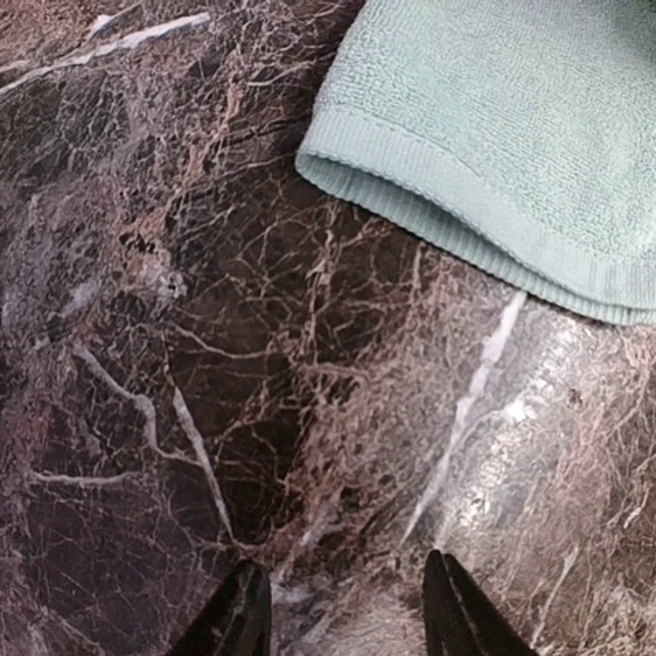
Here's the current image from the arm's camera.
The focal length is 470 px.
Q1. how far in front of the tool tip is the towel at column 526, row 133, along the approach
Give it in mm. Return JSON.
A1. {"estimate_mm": 74}

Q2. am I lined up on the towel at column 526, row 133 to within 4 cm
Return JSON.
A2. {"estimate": false}

